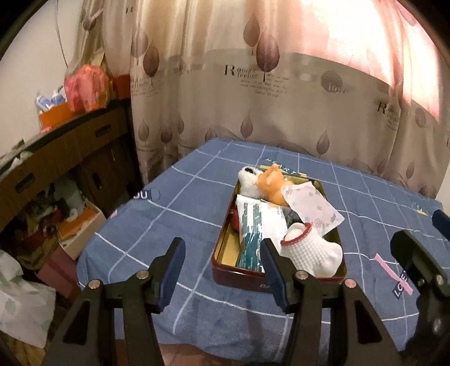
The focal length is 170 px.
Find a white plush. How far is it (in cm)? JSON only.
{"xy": [249, 189], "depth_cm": 30.0}
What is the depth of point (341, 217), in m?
0.232
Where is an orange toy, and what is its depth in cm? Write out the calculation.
Pixel: (270, 182)
Edge pixels: (267, 196), (287, 179)
Size in pixels = sqrt((287 - 267)**2 + (196 - 179)**2) = 26 px
True size ~ 4.3 cm
Distance = focal length * true size / size in pixels = 170 * 4.3 / 26 = 28.1 cm
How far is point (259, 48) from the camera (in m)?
0.387
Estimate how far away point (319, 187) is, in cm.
32.0
